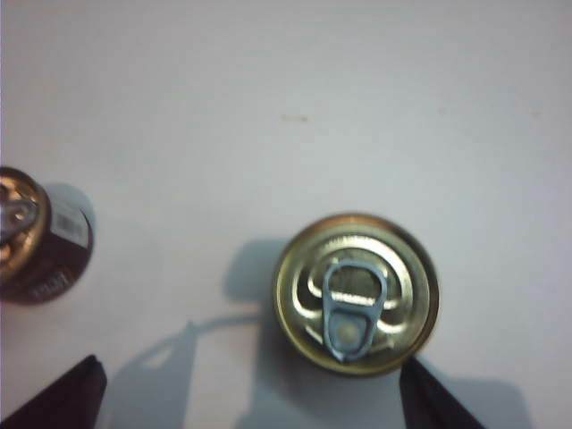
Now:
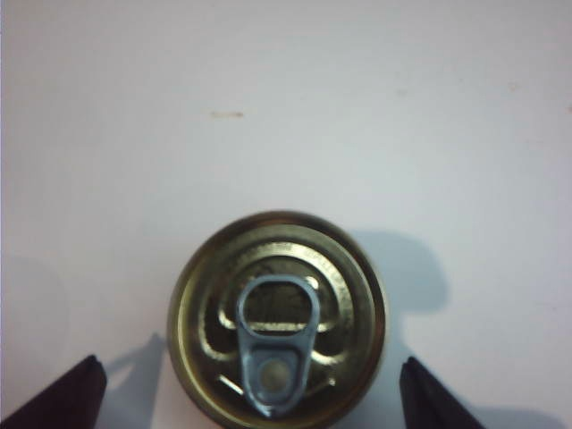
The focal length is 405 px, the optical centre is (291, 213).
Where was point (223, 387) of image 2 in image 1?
[308, 335]
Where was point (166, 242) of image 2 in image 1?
[252, 224]
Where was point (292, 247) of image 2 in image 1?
[370, 242]
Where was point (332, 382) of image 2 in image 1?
[391, 345]
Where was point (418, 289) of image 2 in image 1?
[457, 291]
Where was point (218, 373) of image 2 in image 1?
[305, 325]
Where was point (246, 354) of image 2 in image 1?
[327, 314]
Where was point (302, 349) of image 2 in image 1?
[371, 317]
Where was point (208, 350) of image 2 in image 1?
[298, 308]
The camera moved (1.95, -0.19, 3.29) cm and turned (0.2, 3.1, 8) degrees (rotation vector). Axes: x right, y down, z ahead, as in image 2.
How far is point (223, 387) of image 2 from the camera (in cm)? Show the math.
Match in image 1: (308, 335)
Lens distortion: small
With the camera's turn undone = (308, 335) rotated by (-0.2, -3.1, -8) degrees = (303, 334)
Shift in x = 303 - 223 = 80 px
Pixels from centre = 303 - 291 = 12 px
Depth = (focal length × move right - pixels from centre × move ahead) / shift = (405 × 1.95 - 12 × 3.29) / 80 = (789.75 - 39.48) / 80 = 750.27 / 80 = 9.4 cm
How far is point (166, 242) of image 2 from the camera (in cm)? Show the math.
Match in image 1: (252, 224)
Lens distortion: small
With the camera's turn undone = (252, 224) rotated by (-0.2, -3.1, -8) degrees = (232, 232)
Shift in x = 232 - 166 = 66 px
Pixels from centre = 232 - 291 = -59 px
Depth = (focal length × move right - pixels from centre × move ahead) / shift = (405 × 1.95 - (-59) × 3.29) / 66 = (789.75 - (-194.11)) / 66 = 983.86 / 66 = 14.9 cm
